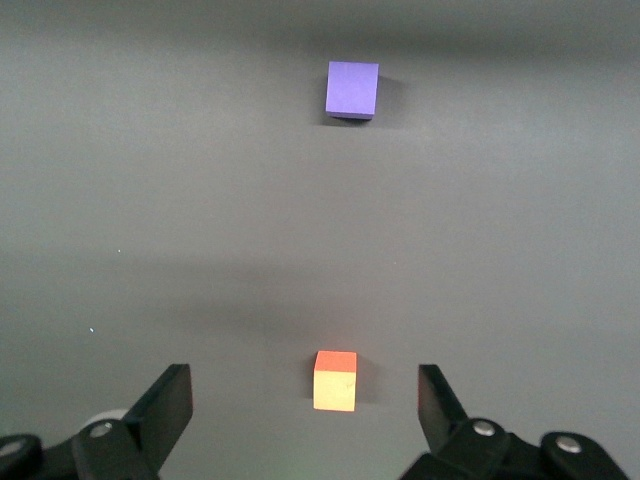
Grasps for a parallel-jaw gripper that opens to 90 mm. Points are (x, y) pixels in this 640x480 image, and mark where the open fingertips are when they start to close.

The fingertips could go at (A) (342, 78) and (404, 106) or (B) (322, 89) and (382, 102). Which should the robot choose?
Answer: B

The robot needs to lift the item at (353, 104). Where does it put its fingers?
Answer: [[321, 90], [383, 94]]

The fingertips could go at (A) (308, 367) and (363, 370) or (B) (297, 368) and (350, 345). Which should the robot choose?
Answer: A

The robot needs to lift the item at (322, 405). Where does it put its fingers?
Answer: [[309, 377], [361, 381]]

